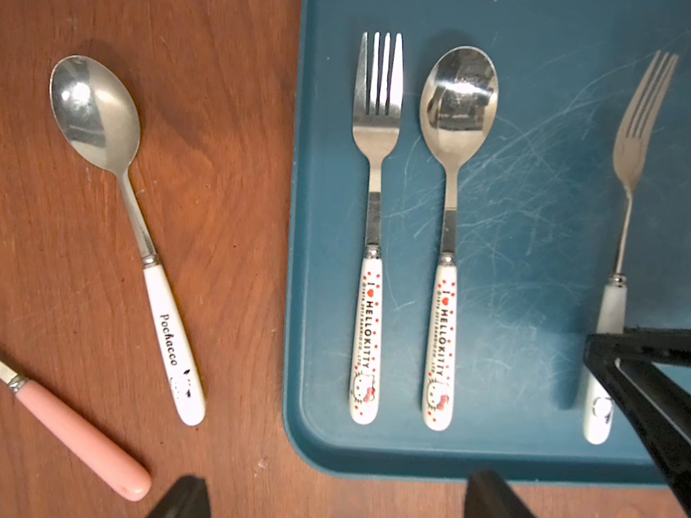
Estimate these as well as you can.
In the camera view, is neither 'the gripper is right of the spoon at column 94, row 108' nor 'the spoon at column 94, row 108 is left of the gripper' false?
A) yes B) no
Answer:
A)
A puck slides from the spoon at column 94, row 108 horizontally toward the left border of the image. Will it go over the image's central vertical line?
A) no B) yes
Answer:
A)
